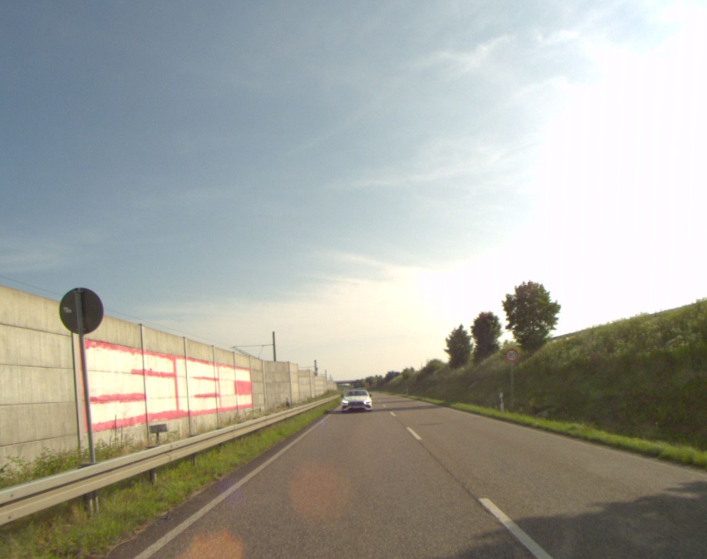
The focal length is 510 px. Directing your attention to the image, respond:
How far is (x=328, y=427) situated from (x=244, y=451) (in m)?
8.26

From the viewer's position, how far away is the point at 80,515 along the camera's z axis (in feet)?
19.4

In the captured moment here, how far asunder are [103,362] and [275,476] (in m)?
10.8

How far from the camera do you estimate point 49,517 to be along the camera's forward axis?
191 inches

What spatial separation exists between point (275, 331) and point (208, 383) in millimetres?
25506

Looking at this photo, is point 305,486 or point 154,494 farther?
point 305,486

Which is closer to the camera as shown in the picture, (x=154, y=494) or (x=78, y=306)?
(x=78, y=306)

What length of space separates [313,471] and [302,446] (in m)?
4.54

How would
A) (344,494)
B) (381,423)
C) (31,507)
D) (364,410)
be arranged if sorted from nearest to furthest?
(31,507)
(344,494)
(381,423)
(364,410)

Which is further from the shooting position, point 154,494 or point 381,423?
point 381,423

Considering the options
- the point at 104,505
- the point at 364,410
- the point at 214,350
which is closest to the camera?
the point at 104,505

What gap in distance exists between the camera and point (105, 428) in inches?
662

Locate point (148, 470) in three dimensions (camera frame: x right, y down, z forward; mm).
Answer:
(-3088, 2798, 7228)

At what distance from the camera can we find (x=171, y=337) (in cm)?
2378

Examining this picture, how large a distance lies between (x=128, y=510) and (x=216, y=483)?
1786 mm

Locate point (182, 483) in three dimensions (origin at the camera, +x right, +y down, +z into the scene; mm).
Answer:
(-3100, 3588, 8623)

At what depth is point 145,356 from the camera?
20.7 metres

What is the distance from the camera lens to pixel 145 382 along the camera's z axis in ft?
66.9

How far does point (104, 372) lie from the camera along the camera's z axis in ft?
57.0

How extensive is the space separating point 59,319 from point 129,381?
13780mm

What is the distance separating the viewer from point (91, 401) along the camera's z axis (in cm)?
1625

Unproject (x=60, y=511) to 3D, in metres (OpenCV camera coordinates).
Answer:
(-3.08, 2.38, 5.00)

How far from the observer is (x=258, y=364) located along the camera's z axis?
42935 millimetres
